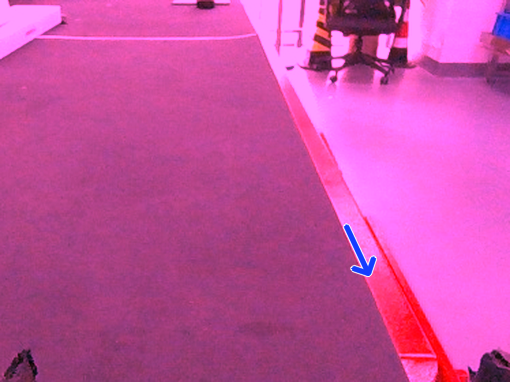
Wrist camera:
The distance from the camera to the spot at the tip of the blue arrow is 52cm.
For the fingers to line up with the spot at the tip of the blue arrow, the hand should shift 15cm right.
